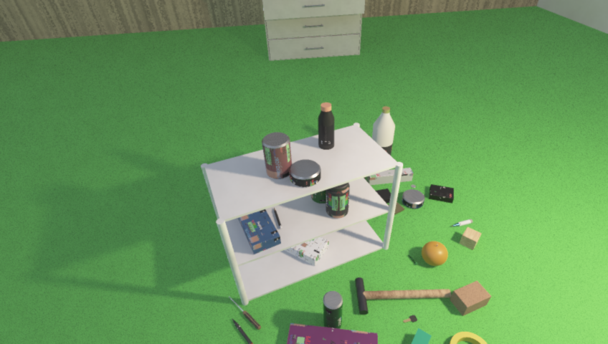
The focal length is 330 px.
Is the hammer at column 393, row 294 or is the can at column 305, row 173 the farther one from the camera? The hammer
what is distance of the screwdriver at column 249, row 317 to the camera Around 974 mm
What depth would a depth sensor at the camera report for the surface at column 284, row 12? Around 2298 mm
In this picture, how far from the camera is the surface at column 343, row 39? Around 2551 mm
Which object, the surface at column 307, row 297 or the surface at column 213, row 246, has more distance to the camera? The surface at column 213, row 246
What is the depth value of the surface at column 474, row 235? Around 1125 mm
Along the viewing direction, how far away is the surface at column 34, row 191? Around 1500 mm
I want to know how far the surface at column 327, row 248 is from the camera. Around 1157 mm
